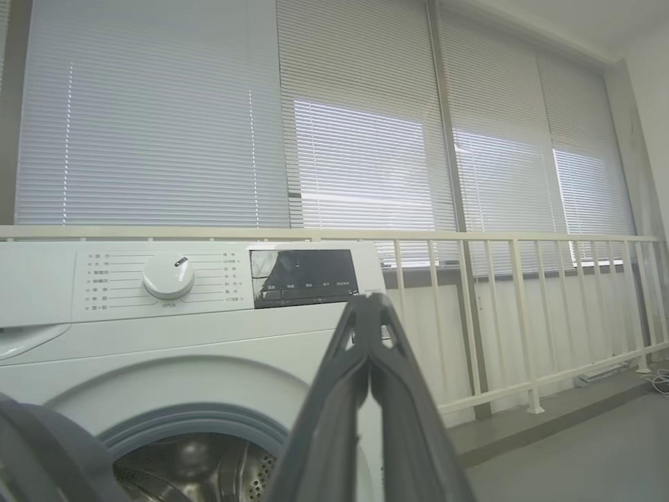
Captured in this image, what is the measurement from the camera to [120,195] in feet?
3.560

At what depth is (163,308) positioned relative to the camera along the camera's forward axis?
0.413m

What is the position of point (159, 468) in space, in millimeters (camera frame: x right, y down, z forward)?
(-200, 250, 418)

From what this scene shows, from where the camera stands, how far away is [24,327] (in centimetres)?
36.4

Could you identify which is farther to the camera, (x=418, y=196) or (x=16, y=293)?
(x=418, y=196)

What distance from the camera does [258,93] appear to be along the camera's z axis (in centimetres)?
125.7

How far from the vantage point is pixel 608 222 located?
1.747 m

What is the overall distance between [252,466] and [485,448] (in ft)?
3.898

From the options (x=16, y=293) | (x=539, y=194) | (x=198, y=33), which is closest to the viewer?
(x=16, y=293)

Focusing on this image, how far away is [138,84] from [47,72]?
0.250 m

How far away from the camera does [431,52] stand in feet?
4.980

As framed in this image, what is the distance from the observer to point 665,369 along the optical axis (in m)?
1.497

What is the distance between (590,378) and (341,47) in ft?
6.200

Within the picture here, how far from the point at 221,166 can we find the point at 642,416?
6.302 feet

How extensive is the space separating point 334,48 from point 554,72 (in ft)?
4.315

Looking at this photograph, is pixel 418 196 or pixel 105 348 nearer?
pixel 105 348

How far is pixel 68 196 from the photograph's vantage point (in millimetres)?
1049

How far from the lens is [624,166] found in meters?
1.847

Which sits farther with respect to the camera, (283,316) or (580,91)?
(580,91)

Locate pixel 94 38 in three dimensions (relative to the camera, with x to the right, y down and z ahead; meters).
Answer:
(-0.765, -0.677, 1.132)

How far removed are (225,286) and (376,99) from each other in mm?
1207

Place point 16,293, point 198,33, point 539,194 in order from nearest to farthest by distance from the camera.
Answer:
1. point 16,293
2. point 198,33
3. point 539,194

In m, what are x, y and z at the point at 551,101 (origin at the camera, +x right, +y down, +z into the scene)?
(1.188, -0.825, 1.736)
